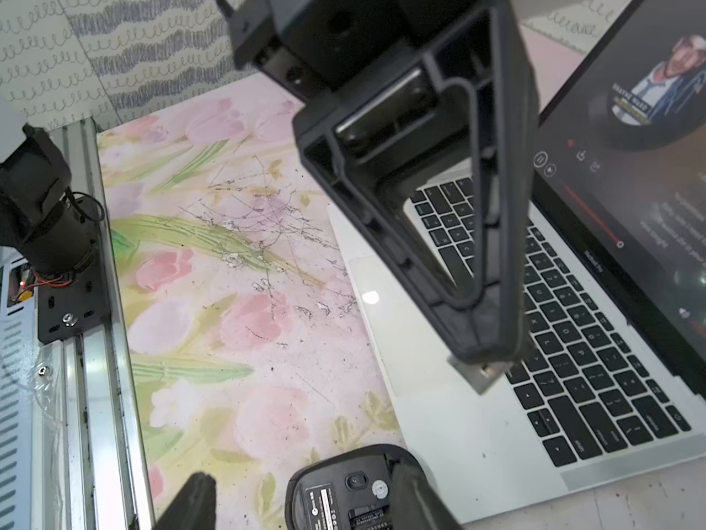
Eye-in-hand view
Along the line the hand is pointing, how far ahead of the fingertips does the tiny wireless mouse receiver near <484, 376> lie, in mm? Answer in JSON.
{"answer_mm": 19}
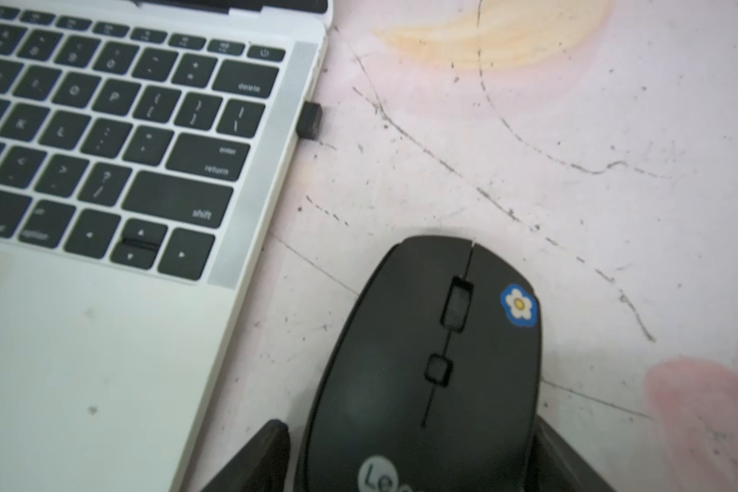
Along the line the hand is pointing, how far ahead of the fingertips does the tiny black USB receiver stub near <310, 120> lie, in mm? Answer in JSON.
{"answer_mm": 71}
